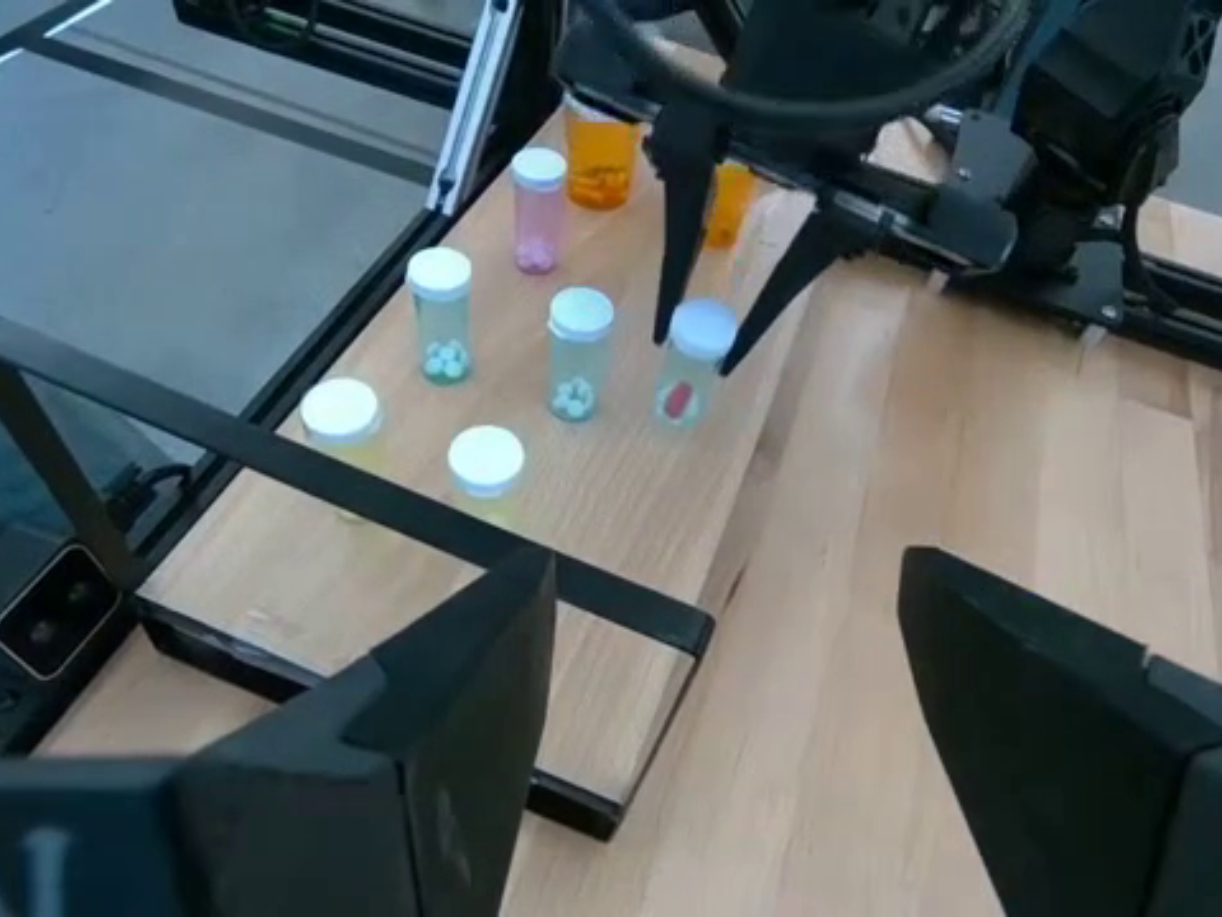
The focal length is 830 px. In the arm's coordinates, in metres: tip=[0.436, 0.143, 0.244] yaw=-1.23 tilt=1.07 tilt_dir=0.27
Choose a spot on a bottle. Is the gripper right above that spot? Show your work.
Bottle: at (698, 345)
Where the gripper would land: below the picture
Offset right in the picture ≈ 0.023 m
Offset up in the picture ≈ 0.186 m
Picture right, in the arm's axes = (cos(yaw), sin(yaw)) = (cos(-1.23), sin(-1.23)) = (0.334, -0.942)
Picture up, in the arm's axes = (-sin(yaw), cos(yaw)) = (0.942, 0.334)
Move = offset right × picture right + offset up × picture up = 0.023 × (0.334, -0.942) + 0.186 × (0.942, 0.334) = (0.183, 0.040) m
Goal = tip + move = (0.436, 0.143) + (0.183, 0.040) = (0.619, 0.183) m
Distance to move = √(0.183² + 0.040²) = 0.187 m
Lined up (within 0.02 m)? 0.187 ≥ 0.02, so no
